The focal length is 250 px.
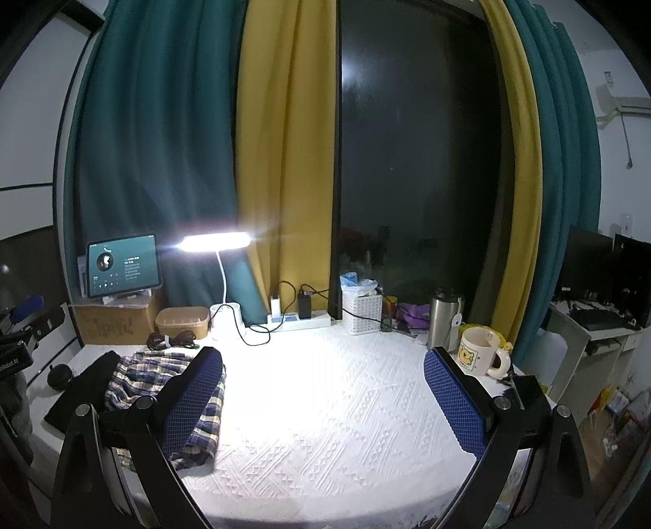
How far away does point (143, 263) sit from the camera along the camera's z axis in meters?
0.595

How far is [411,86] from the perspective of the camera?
62.8 centimetres

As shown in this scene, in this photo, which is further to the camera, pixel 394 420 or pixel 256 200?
pixel 256 200

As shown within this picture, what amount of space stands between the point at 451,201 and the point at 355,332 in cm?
54.6

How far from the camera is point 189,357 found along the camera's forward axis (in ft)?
1.552

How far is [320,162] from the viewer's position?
0.590 m

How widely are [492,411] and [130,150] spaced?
3.011 ft

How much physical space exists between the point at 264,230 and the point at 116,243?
1.545ft

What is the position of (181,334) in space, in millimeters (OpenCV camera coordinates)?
(-393, 154, 607)

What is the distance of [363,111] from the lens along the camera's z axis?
0.633 metres

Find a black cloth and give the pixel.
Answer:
(85,383)

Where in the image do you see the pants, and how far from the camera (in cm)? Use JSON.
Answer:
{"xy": [134, 374], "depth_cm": 38.2}

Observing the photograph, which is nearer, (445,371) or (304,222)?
(445,371)

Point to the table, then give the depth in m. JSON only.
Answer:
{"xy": [326, 387], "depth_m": 0.499}

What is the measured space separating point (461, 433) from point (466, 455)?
38.1 centimetres

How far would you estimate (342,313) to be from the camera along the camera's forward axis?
76.7 cm

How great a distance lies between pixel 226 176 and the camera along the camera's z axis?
53.7 cm

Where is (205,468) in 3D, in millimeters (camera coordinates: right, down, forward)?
(-187, 300, 281)

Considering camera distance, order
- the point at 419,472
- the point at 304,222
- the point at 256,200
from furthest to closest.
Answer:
the point at 304,222, the point at 256,200, the point at 419,472

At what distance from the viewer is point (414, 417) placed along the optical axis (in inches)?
15.52
